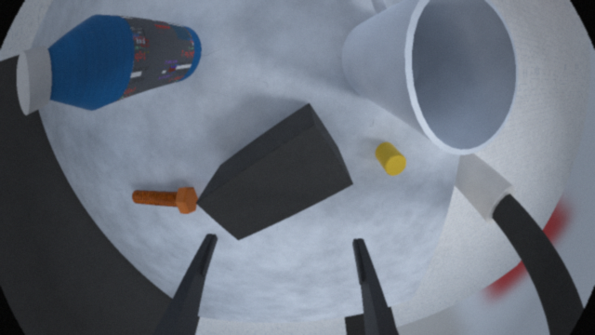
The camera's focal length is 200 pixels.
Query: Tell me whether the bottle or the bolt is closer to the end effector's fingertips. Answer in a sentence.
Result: Comparing distances from the fingertips to the bottle and to the bolt, the shorter one belongs to the bottle.
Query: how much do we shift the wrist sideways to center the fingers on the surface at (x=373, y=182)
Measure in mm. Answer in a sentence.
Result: To be in line with the surface at (x=373, y=182), the fingertips should slide 95 mm to the right.
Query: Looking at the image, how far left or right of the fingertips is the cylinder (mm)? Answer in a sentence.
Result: Compared with the fingertips, the cylinder sits off to the side by 93 mm to the right.
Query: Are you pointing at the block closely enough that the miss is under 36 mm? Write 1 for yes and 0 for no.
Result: 1
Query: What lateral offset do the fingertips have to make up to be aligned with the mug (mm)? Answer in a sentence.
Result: The TCP must translate sideways to align with the mug, by 125 mm to the right.
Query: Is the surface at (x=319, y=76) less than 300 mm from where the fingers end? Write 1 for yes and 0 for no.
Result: 1
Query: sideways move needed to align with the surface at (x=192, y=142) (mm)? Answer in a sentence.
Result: The lateral offset of the surface at (x=192, y=142) from the gripper fingertips is 108 mm to the left.
